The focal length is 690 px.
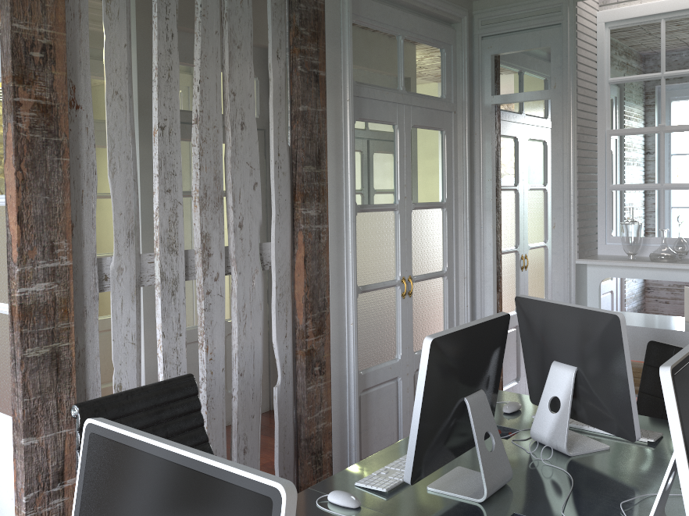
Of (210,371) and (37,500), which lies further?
(210,371)

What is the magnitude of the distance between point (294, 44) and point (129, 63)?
86 cm

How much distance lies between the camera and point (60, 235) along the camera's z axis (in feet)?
7.14

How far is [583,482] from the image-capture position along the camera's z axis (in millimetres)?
2097

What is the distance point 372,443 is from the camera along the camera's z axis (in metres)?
3.66

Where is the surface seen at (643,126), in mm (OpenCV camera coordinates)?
(1741, -769, 3996)

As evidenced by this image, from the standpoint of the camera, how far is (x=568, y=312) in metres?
2.32

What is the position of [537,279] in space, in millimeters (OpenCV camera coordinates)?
(1460, 158, 5268)

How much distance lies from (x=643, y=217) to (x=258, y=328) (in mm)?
2439

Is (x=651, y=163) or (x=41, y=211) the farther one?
(x=651, y=163)

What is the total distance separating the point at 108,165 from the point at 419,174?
2.00 m

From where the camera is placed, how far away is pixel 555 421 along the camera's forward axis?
2.34 meters

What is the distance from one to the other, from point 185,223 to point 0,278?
2.82 m

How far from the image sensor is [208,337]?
108 inches

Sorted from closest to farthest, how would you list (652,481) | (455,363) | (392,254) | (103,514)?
(103,514), (455,363), (652,481), (392,254)

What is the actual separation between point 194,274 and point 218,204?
0.96 ft

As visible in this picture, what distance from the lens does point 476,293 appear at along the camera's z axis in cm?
436

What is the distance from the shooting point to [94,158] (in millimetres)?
2296

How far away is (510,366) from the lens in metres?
4.94

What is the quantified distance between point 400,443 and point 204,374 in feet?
2.69

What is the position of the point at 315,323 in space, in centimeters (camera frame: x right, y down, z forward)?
(-13, 30, 317)

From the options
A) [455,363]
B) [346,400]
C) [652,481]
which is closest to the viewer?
[455,363]

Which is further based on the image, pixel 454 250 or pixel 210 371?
pixel 454 250
